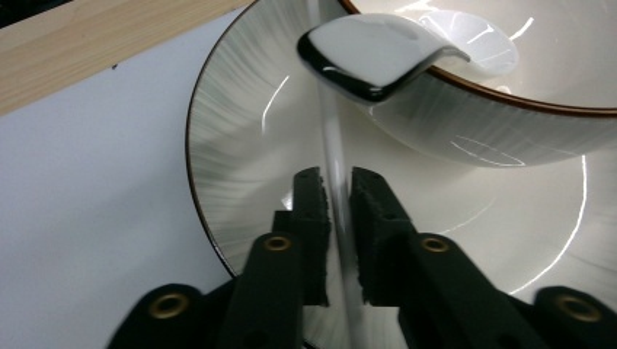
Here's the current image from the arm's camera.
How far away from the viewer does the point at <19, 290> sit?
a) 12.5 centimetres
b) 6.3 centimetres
a
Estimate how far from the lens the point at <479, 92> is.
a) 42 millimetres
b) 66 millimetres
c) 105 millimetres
b
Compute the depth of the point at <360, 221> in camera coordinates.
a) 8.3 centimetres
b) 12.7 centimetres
a
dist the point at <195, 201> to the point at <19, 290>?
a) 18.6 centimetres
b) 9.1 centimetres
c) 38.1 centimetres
b
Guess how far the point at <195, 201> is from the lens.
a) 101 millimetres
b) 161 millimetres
a
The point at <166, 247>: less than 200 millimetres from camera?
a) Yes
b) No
a
